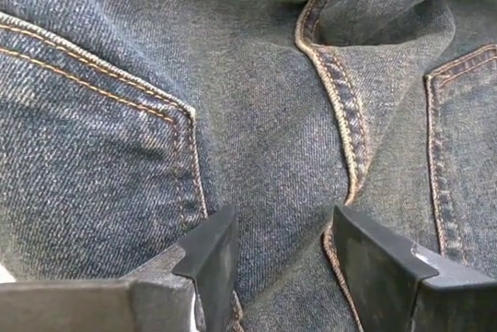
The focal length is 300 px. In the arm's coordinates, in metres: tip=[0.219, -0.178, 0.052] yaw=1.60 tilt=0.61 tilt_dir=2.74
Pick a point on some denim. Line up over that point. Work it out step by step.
Denim: at (156, 111)
Spot straight below the gripper: (279, 221)
Gap right in the picture ≈ -0.047 m
Gap up in the picture ≈ 0.036 m
Picture right, in the arm's axes = (cos(yaw), sin(yaw)) = (cos(1.60), sin(1.60)) = (-0.029, 1.000)
Picture up, in the arm's axes = (-sin(yaw), cos(yaw)) = (-1.000, -0.029)
Move = gap right × picture right + gap up × picture up = -0.047 × (-0.029, 1.000) + 0.036 × (-1.000, -0.029) = (-0.035, -0.048) m
Goal = tip + move = (0.219, -0.178) + (-0.035, -0.048) = (0.184, -0.226) m
Length of the move = √((-0.035)² + (-0.048)²) = 0.059 m
Already lined up (within 0.02 m)? 0.059 ≥ 0.02, so no
